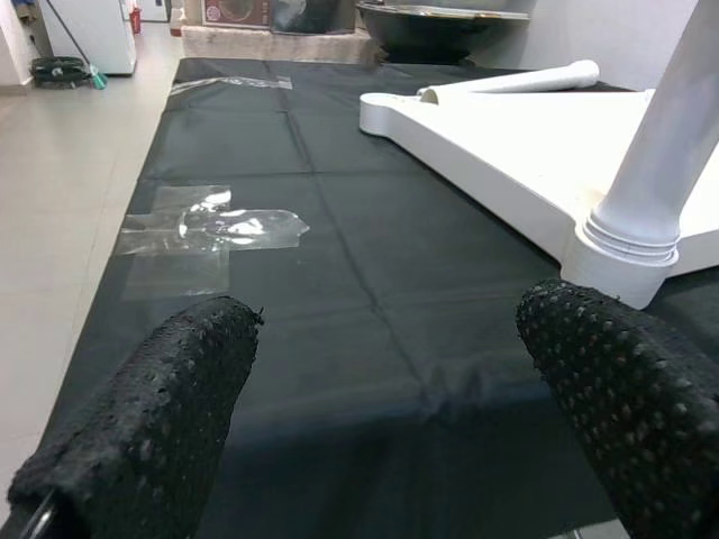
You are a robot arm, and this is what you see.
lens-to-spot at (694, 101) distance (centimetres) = 21
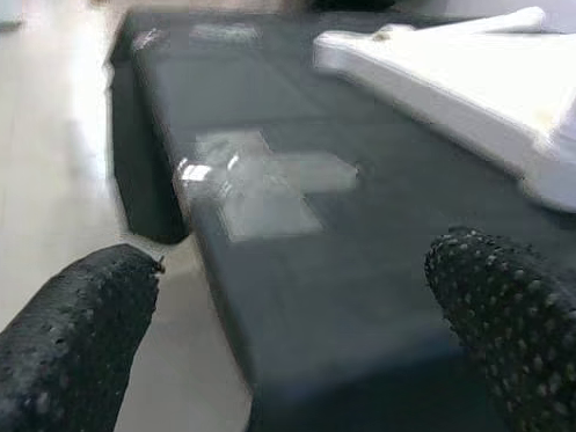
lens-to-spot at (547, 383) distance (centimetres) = 7
